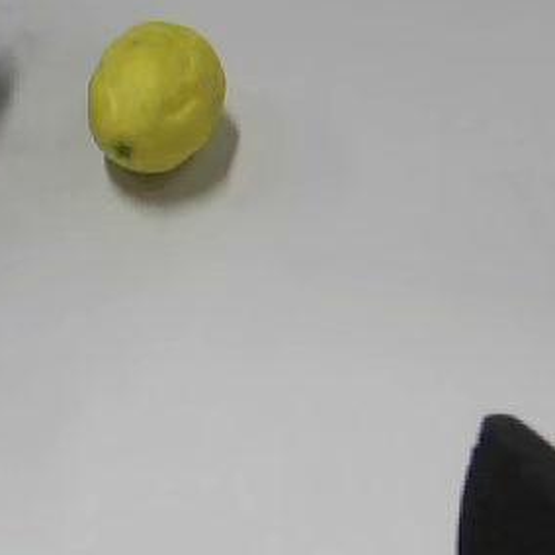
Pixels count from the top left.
Q1. Which half of the photo would you search to find the lemon, right or left?
A1. Left.

Q2. In the picture, is moving to the lemon from the centre a move away from or towards the left edge?
A2. Towards.

